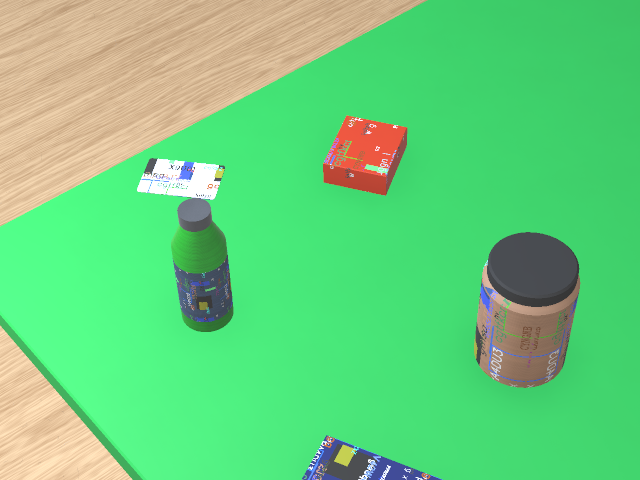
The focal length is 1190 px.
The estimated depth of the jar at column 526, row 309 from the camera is 1.01 m.
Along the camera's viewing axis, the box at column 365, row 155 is 1.27 m out.
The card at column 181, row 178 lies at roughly 1.29 m from the camera.
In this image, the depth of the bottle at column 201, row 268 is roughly 1.07 m.
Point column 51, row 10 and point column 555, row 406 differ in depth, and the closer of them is point column 555, row 406.
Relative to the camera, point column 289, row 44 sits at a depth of 2.73 m.
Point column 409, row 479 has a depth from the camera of 1.01 m.
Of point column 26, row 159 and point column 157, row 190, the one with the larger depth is point column 26, row 159.
